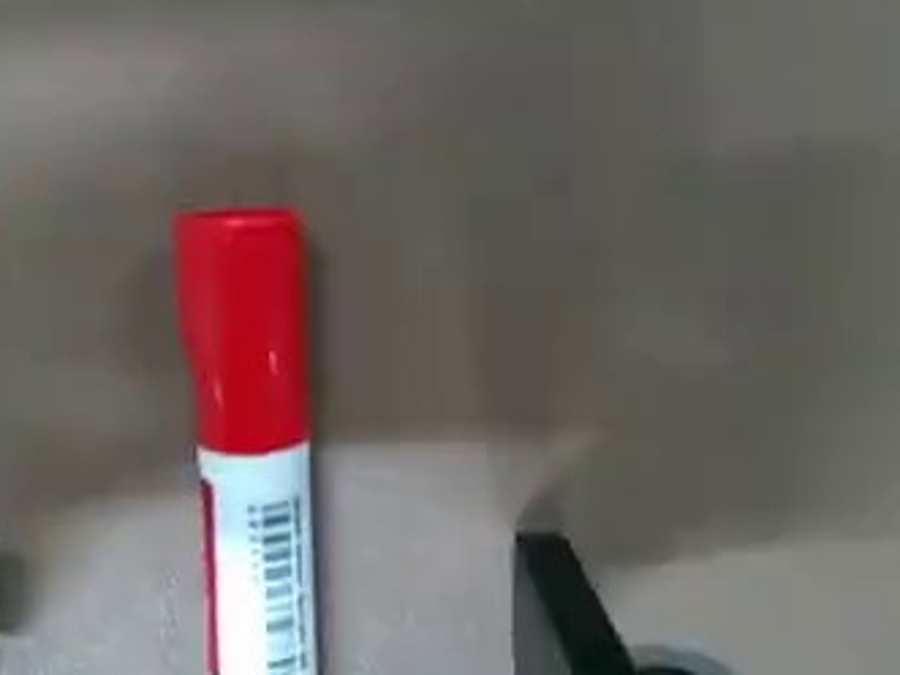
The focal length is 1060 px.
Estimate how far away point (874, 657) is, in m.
0.143
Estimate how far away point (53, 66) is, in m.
0.145
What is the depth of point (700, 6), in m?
0.138
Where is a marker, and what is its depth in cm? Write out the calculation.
Pixel: (243, 442)
Edges: (204, 532), (310, 528)
Size in pixels = sqrt((310 - 204)**2 + (532 - 528)**2) = 106 px
Physical size ~ 1.4 cm
Distance from the camera = focal length * physical size / size in pixels = 1060 * 1.4 / 106 = 14.0 cm
